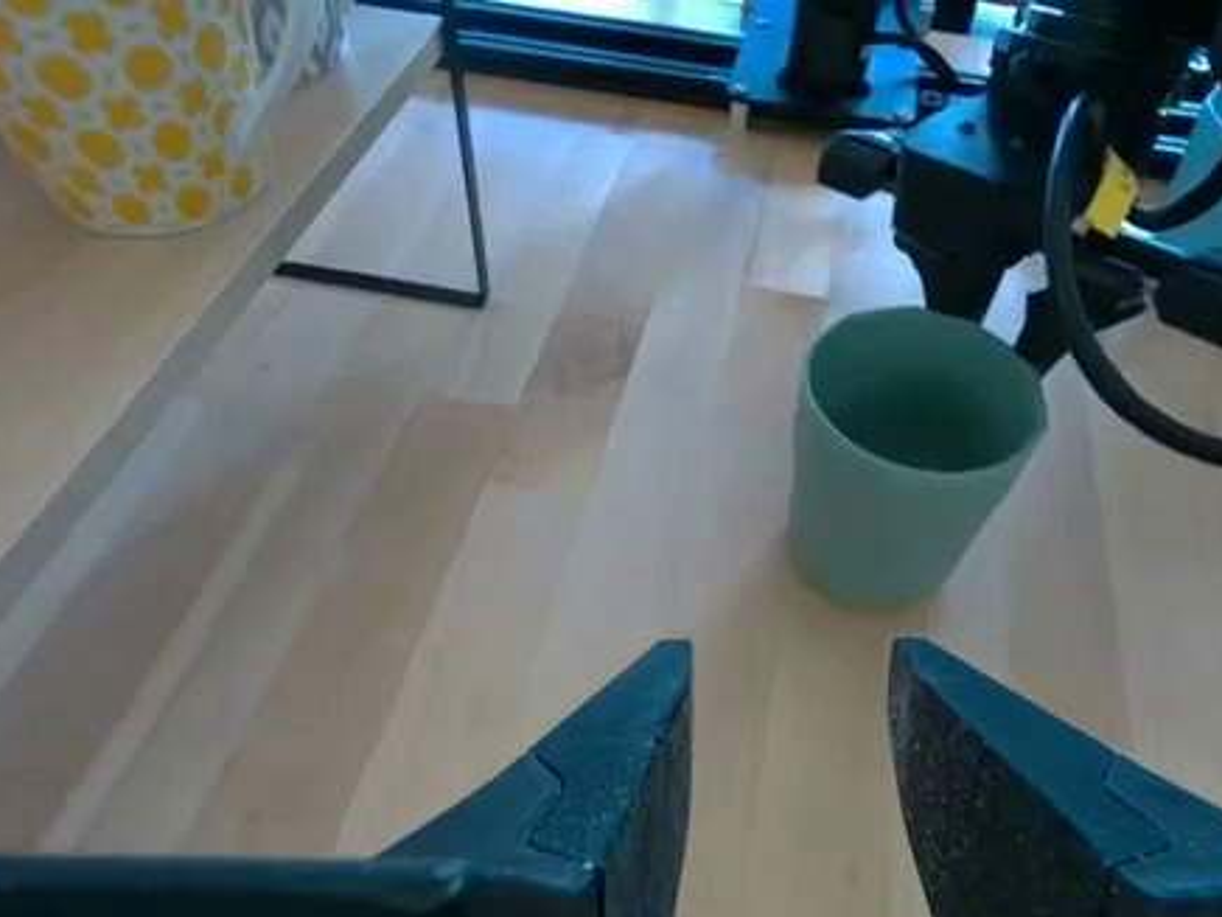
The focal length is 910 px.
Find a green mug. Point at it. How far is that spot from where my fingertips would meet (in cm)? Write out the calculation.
Where the fingertips would meet: pixel (787, 673), depth: about 11.0 cm
Green mug: pixel (923, 416), depth: about 38.0 cm
Forward = object depth - fingertip depth = 38.0 - 11.0 = 27.0 cm
Right of the fingertips: about 8.2 cm
Down from the fingertips: about -6.0 cm
Total distance = sqrt(forward^2 + right^2 + down^2) = sqrt(27.0^2 + 8.2^2 + (-6.0)^2) = 28.8 cm
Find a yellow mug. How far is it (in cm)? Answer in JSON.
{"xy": [124, 99], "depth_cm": 23.7}
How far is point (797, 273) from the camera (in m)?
0.53
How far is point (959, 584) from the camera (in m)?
0.40
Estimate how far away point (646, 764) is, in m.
0.07
